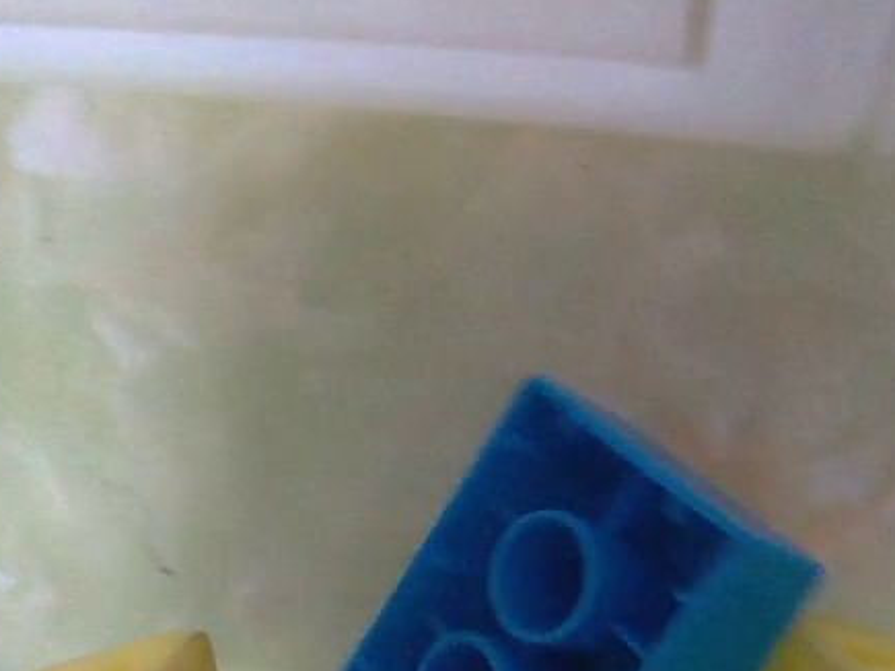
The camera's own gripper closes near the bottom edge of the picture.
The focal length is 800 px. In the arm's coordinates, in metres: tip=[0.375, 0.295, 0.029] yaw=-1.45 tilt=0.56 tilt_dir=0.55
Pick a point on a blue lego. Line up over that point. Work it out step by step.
Blue lego: at (589, 608)
Going straight down, the gripper lands at: (483, 661)
Error right in the picture ≈ 0.014 m
Error up in the picture ≈ 0.010 m
Picture right, in the arm's axes = (cos(yaw), sin(yaw)) = (cos(-1.45), sin(-1.45)) = (0.121, -0.993)
Picture up, in the arm's axes = (-sin(yaw), cos(yaw)) = (0.993, 0.121)
Move = error right × picture right + error up × picture up = 0.014 × (0.121, -0.993) + 0.010 × (0.993, 0.121) = (0.012, -0.013) m
Target = tip + move = (0.375, 0.295) + (0.012, -0.013) = (0.387, 0.282) m
Length of the move = √(0.012² + (-0.013)²) = 0.018 m
Lined up before moving (within 0.02 m)? 0.018 < 0.02, so yes
